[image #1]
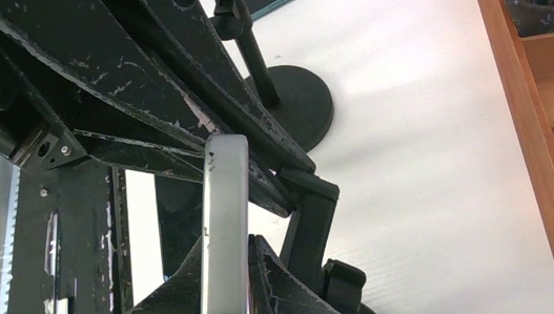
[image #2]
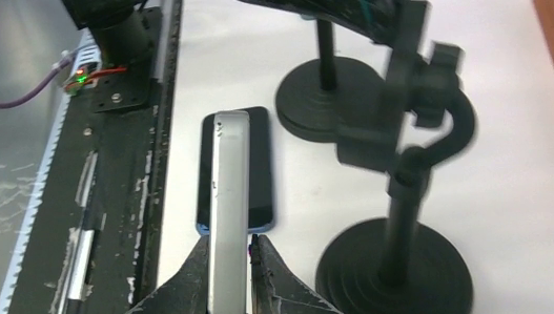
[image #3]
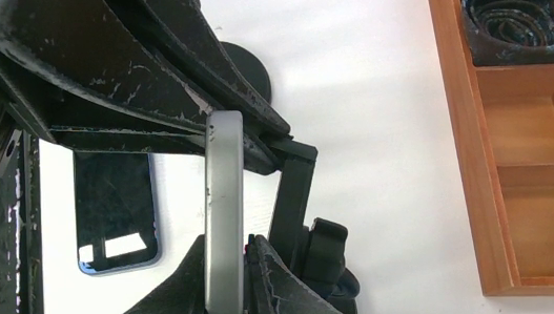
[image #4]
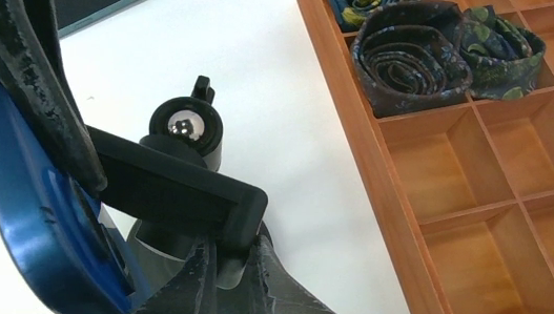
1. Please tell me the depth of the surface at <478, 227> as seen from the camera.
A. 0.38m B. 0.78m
A
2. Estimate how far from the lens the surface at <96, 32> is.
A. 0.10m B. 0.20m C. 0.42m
C
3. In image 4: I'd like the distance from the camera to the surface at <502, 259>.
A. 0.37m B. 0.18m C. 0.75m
A
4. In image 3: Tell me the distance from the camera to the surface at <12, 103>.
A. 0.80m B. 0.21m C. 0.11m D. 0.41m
C
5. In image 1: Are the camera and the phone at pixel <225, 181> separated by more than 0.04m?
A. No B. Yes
B
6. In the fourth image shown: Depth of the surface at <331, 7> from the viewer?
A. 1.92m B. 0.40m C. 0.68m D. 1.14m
B
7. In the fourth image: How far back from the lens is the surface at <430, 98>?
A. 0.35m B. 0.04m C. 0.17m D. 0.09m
A
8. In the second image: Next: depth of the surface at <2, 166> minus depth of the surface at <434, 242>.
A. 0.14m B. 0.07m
A
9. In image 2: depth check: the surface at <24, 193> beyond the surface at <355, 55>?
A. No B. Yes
A
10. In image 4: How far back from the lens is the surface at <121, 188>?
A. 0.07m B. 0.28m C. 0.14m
C
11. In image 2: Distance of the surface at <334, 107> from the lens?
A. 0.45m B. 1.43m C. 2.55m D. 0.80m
A
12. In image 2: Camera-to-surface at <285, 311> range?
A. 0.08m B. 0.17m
A
